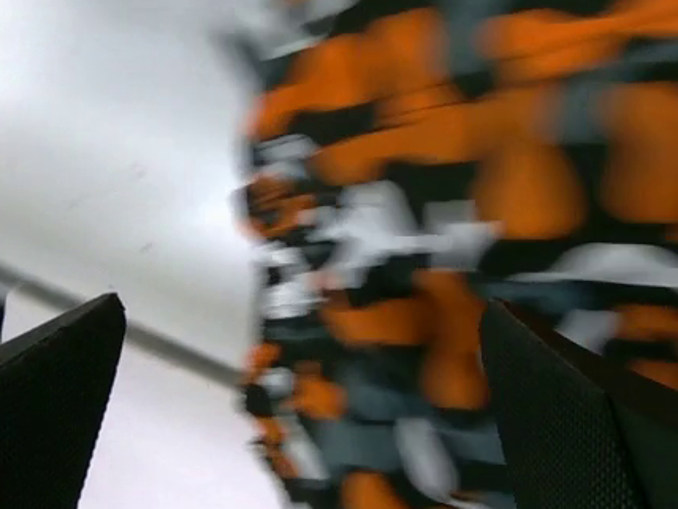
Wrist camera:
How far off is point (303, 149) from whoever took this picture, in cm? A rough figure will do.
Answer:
21 cm.
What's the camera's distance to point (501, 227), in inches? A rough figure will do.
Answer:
8 in.
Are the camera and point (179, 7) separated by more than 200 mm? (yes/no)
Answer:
Yes.
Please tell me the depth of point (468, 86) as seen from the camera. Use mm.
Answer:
189 mm.
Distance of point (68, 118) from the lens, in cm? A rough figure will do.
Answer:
32 cm.
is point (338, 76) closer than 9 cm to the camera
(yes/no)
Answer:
No.
